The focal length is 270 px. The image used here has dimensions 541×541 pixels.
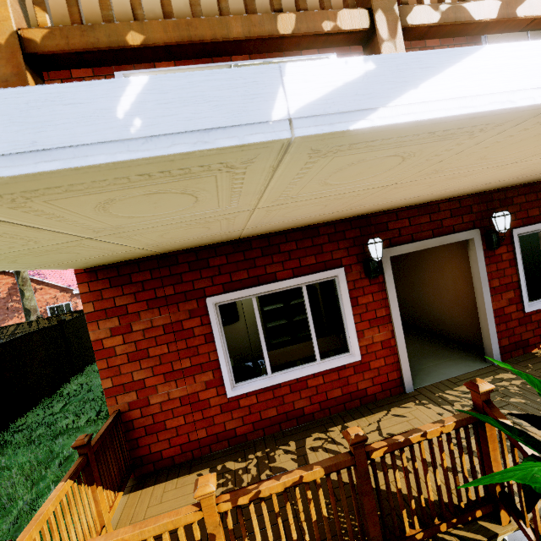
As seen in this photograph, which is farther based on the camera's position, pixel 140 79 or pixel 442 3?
pixel 442 3

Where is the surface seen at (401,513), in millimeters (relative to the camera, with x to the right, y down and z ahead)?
(1007, 1862, 2072)

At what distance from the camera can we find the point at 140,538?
1732 millimetres

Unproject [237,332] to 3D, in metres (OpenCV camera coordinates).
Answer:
(-0.82, 1.52, 6.63)

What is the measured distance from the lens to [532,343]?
4.57 meters

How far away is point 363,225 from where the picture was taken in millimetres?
4020

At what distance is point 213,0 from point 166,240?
10.6ft

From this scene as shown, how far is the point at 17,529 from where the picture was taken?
4.11 meters

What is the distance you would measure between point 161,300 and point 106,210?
2.65 meters

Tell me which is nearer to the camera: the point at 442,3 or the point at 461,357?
the point at 442,3

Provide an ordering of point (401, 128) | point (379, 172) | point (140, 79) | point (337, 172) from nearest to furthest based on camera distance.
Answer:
point (140, 79) → point (401, 128) → point (337, 172) → point (379, 172)

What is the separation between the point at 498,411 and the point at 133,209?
281 cm

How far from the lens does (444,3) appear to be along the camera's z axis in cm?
91

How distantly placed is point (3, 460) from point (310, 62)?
900cm

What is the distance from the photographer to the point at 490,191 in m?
4.38

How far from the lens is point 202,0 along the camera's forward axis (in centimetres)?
331

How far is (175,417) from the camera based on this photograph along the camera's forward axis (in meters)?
3.62

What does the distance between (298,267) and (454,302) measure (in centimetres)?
354

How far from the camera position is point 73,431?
21.9 feet

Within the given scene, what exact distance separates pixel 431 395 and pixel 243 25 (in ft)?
15.6

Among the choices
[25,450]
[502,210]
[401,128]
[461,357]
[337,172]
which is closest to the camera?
[401,128]

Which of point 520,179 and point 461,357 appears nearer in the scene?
point 520,179

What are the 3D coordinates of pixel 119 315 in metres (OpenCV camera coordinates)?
(-1.94, 0.58, 3.48)
